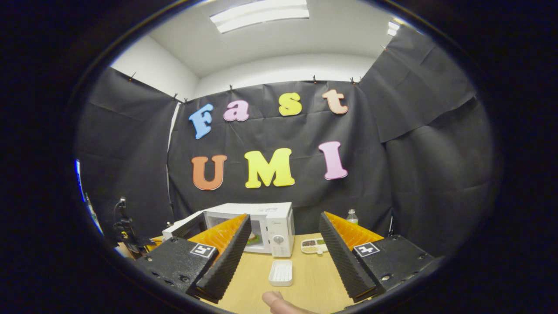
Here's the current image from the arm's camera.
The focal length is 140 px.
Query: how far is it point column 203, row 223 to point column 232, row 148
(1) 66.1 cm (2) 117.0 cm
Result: (1) 66.1 cm
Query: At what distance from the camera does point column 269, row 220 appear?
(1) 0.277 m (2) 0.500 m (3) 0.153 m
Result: (2) 0.500 m
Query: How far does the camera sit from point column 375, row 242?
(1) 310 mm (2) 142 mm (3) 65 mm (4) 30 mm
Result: (3) 65 mm
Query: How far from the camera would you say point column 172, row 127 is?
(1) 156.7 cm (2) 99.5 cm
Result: (2) 99.5 cm
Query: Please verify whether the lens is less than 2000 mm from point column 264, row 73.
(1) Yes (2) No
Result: (1) Yes
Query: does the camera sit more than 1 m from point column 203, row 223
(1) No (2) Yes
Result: (1) No
